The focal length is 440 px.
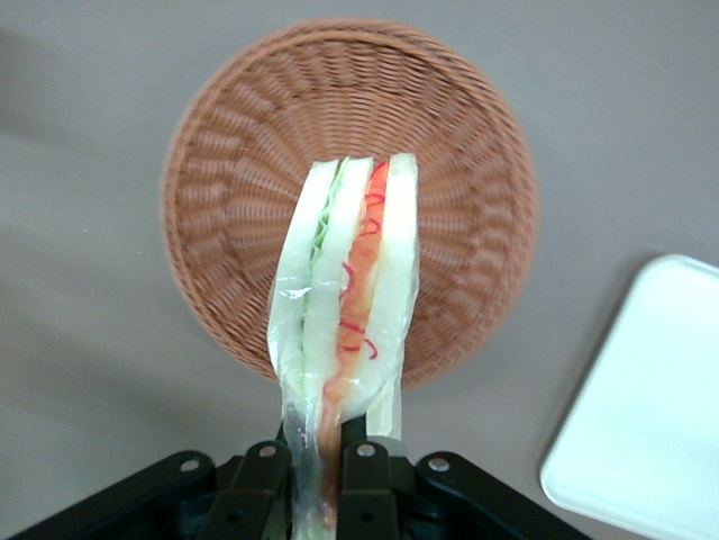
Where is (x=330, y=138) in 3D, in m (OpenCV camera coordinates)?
(-0.027, -0.115, 0.367)

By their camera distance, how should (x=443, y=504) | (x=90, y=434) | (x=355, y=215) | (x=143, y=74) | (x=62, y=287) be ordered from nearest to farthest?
(x=443, y=504) < (x=355, y=215) < (x=143, y=74) < (x=62, y=287) < (x=90, y=434)

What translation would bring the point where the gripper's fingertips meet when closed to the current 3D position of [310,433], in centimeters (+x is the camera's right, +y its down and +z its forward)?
(-0.3, -0.6, -3.5)

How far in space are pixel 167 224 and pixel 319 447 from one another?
0.278 meters

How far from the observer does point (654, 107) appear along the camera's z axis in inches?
14.36

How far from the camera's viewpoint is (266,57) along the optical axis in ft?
1.053

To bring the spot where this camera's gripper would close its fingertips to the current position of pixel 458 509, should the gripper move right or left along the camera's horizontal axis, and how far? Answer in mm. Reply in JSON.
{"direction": "right", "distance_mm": 34}

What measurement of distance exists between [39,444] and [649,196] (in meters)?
0.641

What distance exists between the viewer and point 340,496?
0.091m

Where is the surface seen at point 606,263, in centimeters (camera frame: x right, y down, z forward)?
(22.0, -1.1, 39.2)

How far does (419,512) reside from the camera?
10.6 cm

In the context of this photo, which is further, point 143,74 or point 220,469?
point 143,74

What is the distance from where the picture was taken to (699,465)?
1.398 ft

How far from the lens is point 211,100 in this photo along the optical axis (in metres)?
0.325

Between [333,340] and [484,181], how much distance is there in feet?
0.851

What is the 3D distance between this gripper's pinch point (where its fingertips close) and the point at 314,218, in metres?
0.076

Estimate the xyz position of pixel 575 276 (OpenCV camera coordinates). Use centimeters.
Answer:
(19.4, 0.0, 39.5)

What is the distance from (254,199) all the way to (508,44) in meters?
0.251

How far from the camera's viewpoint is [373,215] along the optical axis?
6.67 inches

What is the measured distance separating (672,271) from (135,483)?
44.3 centimetres

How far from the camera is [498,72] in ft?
1.194

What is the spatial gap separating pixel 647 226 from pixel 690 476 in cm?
25.5

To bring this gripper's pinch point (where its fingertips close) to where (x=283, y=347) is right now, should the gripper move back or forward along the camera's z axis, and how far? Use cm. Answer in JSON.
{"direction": "back", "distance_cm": 2.0}

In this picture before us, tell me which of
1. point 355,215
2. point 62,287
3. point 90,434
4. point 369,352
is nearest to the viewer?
point 369,352

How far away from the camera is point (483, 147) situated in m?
0.341

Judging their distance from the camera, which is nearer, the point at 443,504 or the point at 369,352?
the point at 443,504

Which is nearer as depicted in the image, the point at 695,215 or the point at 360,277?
the point at 360,277
